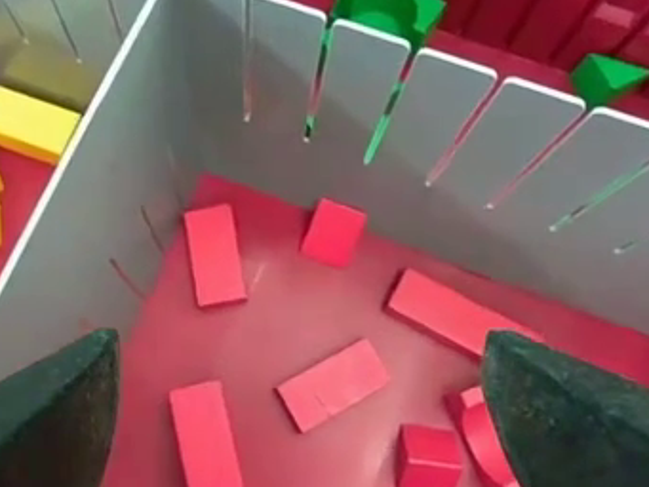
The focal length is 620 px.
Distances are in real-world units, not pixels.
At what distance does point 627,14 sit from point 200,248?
0.972 feet

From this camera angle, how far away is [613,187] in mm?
268

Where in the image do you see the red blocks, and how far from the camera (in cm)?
[335,383], 35.8 cm

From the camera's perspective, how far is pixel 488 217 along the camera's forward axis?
1.084ft

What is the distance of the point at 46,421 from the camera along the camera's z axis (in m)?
0.07

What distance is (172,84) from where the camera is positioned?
0.28 m

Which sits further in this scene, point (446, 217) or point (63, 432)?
point (446, 217)

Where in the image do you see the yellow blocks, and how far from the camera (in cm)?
(27, 120), 36.7 cm

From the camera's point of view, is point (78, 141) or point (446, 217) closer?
point (78, 141)

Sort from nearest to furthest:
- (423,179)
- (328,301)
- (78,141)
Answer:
(78,141), (423,179), (328,301)

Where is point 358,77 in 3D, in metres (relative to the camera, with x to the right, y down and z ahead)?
(0.013, -0.067, 0.252)

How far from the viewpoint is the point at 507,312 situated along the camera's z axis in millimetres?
400

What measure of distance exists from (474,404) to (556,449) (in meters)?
0.28

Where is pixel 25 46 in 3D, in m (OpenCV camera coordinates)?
(-0.165, -0.109, 0.323)

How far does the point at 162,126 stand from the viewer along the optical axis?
0.28 metres

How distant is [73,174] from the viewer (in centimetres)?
20.6

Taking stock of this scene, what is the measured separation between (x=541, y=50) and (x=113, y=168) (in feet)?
1.08

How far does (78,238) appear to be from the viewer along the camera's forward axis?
23.2 cm

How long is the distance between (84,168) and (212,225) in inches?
6.48
